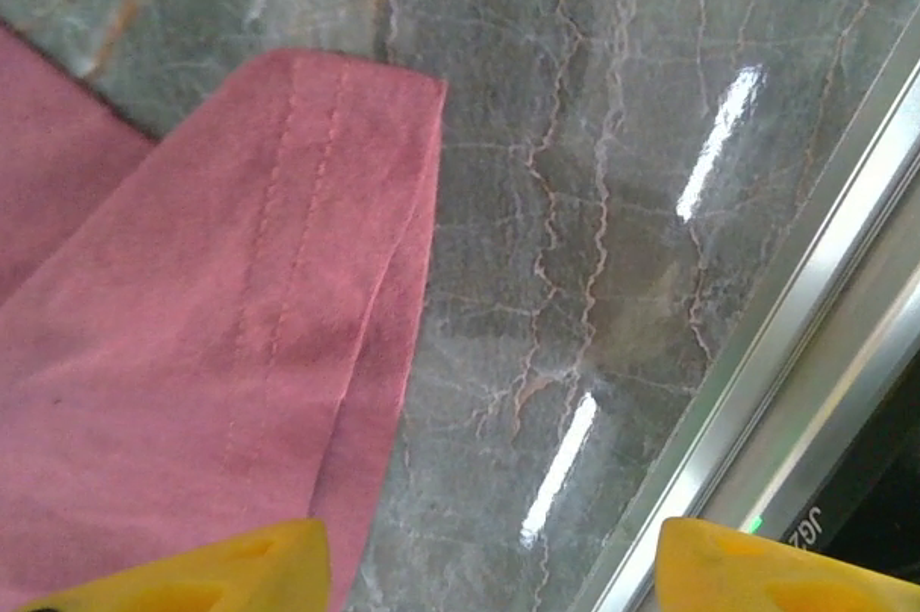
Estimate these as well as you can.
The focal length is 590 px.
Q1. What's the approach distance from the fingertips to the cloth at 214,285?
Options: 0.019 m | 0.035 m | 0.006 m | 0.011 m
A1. 0.035 m

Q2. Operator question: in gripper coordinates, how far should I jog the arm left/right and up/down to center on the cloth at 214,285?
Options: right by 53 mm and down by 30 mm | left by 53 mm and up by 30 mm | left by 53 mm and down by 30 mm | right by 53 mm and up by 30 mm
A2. left by 53 mm and up by 30 mm

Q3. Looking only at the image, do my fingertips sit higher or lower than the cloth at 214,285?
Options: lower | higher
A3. lower

